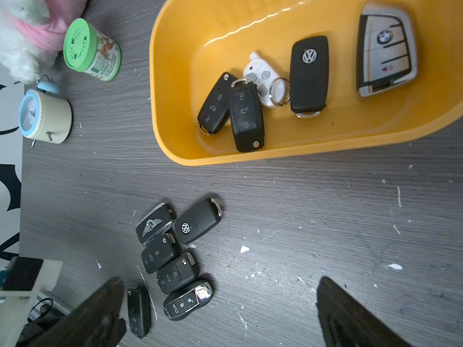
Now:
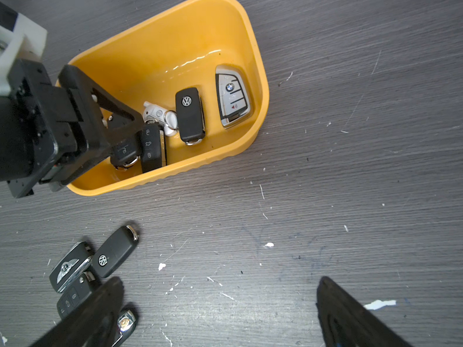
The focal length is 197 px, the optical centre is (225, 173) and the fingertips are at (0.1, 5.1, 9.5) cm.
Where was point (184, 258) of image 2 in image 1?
[271, 249]
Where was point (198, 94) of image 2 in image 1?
[328, 46]
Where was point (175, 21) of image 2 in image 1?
out of view
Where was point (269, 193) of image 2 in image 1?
[411, 201]
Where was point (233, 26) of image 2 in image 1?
out of view
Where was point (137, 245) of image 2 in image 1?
[220, 220]
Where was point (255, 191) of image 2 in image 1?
[388, 194]
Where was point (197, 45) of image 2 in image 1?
out of view
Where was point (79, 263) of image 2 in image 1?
[162, 223]
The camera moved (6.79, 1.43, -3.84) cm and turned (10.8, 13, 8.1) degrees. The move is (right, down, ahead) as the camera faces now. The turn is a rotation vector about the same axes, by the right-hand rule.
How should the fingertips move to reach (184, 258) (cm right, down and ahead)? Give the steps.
Same point in image 1: (271, 249)
Lens distortion: small
Corrected for the turn = (271, 249) rotated by (-10.8, -13, -8.1) degrees = (241, 287)
Parallax in x = 241 - 184 = 57 px
Pixels from centre = 241 - 225 = 16 px
Depth = (focal length * move right - pixels from centre * move ahead) / parallax = (197 * 6.79 - 16 * (-3.84)) / 57 = (1337.63 - (-61.44)) / 57 = 1399.07 / 57 = 24.5 cm
Right of the camera ~ -5.2 cm
Down from the camera ~ 10.0 cm
Offset = (right, down, depth) - fingertips = (-5.2, 10.0, 24.5) - (0.1, 5.1, 9.5) = (-5.3, 4.9, 15.0) cm
Would the fingertips close on that exact spot? no
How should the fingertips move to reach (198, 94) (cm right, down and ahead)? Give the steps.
Same point in image 1: (328, 46)
Lens distortion: small
Corrected for the turn = (328, 46) rotated by (-10.8, -13, -8.1) degrees = (257, 92)
Parallax in x = 257 - 198 = 59 px
Pixels from centre = 257 - 225 = 32 px
Depth = (focal length * move right - pixels from centre * move ahead) / parallax = (197 * 6.79 - 32 * (-3.84)) / 59 = (1337.63 - (-122.88)) / 59 = 1460.51 / 59 = 24.8 cm
Right of the camera ~ -3.4 cm
Down from the camera ~ -9.3 cm
Offset = (right, down, depth) - fingertips = (-3.4, -9.3, 24.8) - (0.1, 5.1, 9.5) = (-3.5, -14.4, 15.3) cm
Would the fingertips close on that exact spot? no
